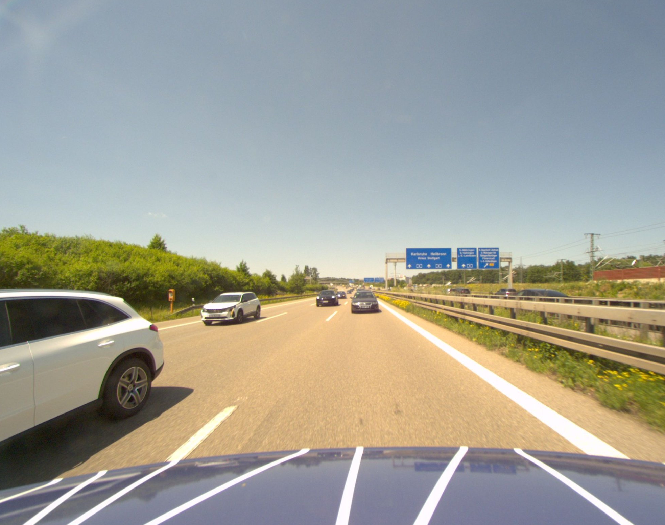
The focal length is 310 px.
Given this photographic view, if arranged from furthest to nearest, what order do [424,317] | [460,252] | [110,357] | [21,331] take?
[460,252] → [424,317] → [110,357] → [21,331]

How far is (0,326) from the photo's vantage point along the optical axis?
306 centimetres

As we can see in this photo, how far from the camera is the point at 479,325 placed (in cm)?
851

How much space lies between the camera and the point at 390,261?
5988 cm

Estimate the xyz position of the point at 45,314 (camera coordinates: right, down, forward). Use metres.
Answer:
(-3.02, 0.57, 3.55)

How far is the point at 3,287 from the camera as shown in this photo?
20.4 m

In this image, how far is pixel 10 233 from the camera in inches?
1240

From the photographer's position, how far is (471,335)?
8.84 meters

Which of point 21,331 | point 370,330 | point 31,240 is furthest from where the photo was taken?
point 31,240

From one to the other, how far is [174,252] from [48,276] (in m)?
28.1

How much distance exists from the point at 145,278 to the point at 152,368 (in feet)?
102

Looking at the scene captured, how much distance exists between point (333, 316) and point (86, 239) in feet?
99.3

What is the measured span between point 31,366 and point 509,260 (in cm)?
6664

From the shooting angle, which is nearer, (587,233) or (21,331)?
(21,331)

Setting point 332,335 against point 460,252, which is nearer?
point 332,335

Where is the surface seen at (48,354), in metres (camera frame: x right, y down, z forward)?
(-2.81, 0.94, 3.29)

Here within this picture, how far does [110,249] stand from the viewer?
36665 mm

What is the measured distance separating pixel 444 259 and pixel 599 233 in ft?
110

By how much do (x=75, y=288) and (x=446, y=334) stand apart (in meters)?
26.8

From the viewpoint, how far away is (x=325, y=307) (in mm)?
29718

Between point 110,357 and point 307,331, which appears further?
point 307,331

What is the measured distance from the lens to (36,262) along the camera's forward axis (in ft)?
74.4

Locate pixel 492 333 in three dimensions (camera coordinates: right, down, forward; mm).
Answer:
(4719, 2064, 8422)
